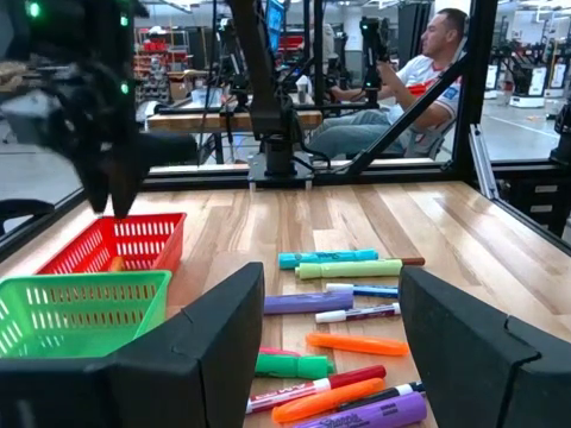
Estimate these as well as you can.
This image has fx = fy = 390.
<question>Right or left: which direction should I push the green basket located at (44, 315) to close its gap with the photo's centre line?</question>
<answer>right</answer>
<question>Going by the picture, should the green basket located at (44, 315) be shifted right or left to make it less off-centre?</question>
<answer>right</answer>
